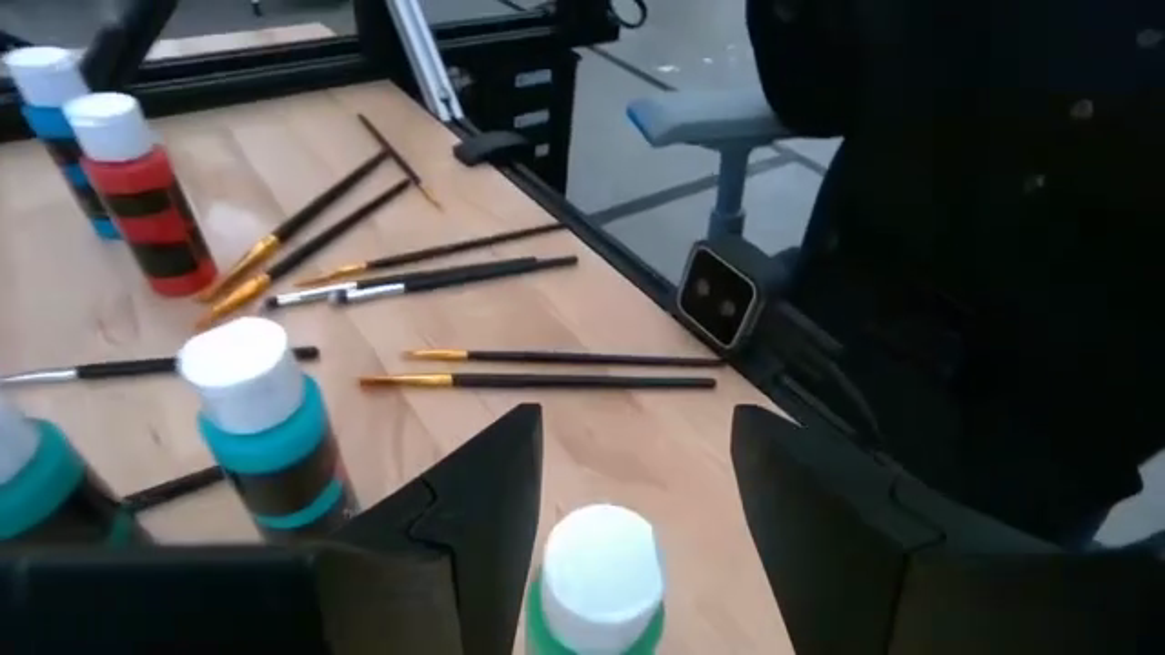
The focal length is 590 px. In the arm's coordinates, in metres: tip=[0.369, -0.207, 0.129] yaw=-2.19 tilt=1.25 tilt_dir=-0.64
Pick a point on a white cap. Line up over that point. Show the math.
White cap: at (601, 555)
Going straight down, the gripper lands at: (626, 526)
Offset right in the picture ~ -0.006 m
Offset up in the picture ~ -0.007 m
Picture right, in the arm's axes = (cos(yaw), sin(yaw)) = (cos(-2.19), sin(-2.19)) = (-0.580, -0.814)
Picture up, in the arm's axes = (-sin(yaw), cos(yaw)) = (0.814, -0.580)
Move = offset right * picture right + offset up * picture up = -0.006 * (-0.580, -0.814) + (-0.007) * (0.814, -0.580) = (-0.002, 0.009) m
Goal = tip + move = (0.369, -0.207) + (-0.002, 0.009) = (0.367, -0.198) m
Length of the move = sqrt((-0.002)**2 + 0.009**2) = 0.009 m
Lined up already (within 0.02 m)? 0.009 < 0.02, so yes
